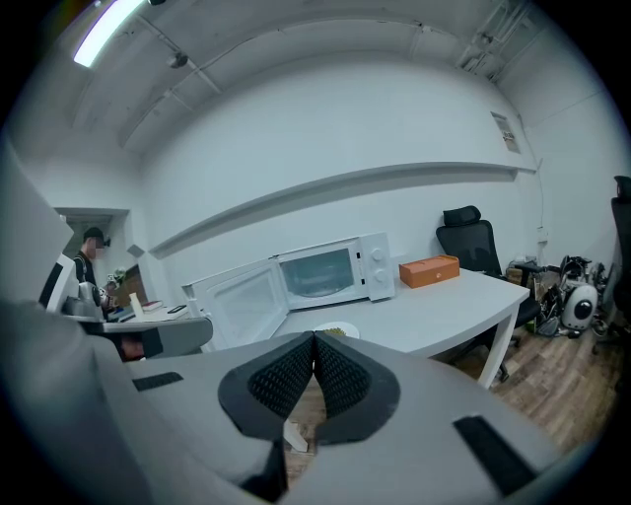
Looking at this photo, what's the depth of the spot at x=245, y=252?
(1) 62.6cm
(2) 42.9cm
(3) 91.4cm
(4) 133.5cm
4
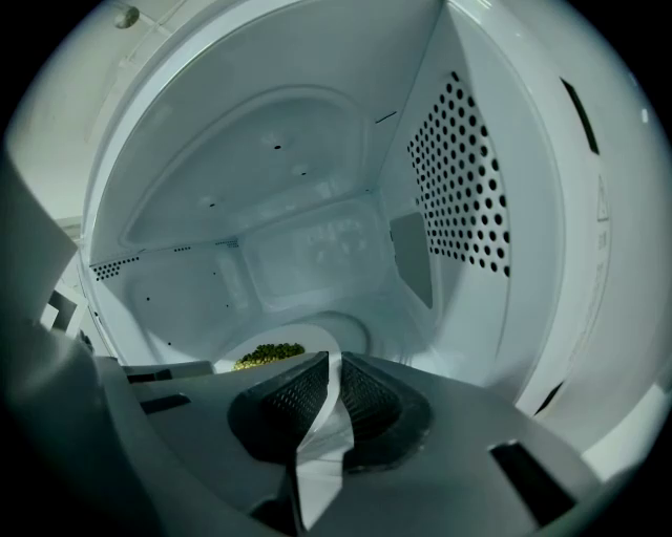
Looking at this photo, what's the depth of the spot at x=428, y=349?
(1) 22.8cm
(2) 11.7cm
2
